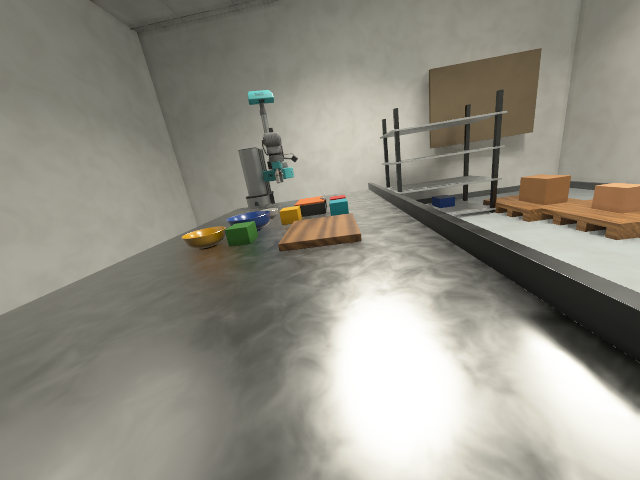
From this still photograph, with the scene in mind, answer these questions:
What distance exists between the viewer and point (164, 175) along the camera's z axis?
460.0cm

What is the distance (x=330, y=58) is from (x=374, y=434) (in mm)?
5425

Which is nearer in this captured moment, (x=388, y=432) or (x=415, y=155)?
(x=388, y=432)

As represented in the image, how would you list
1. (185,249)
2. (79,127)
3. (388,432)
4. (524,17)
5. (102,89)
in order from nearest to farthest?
(388,432), (185,249), (79,127), (102,89), (524,17)

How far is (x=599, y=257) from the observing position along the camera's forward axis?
1.981 metres

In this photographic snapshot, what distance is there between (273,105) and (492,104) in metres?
4.010

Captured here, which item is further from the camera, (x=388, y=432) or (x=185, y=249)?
(x=185, y=249)

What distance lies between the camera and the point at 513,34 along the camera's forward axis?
4.093 meters

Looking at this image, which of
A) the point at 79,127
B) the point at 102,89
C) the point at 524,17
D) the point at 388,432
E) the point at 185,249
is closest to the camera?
the point at 388,432

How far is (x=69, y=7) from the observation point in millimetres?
3211

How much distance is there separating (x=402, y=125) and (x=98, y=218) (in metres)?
5.227

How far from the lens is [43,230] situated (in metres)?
2.618

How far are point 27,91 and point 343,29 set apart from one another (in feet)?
14.827

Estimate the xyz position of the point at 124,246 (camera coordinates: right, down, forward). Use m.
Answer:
(-2.959, 0.098, 3.564)

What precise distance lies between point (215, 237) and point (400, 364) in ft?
2.436

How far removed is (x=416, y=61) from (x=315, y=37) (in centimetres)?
188.1

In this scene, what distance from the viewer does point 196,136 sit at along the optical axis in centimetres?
485.9

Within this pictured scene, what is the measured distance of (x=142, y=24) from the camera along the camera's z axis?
4184mm

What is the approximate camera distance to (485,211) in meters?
3.805

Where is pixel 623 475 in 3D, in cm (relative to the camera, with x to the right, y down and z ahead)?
(19.3, 15.0, 15.0)

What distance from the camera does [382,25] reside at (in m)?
4.148

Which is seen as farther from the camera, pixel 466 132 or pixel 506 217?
pixel 466 132

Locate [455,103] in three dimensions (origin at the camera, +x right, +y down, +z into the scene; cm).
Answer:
(242.5, -244.3, 421.4)
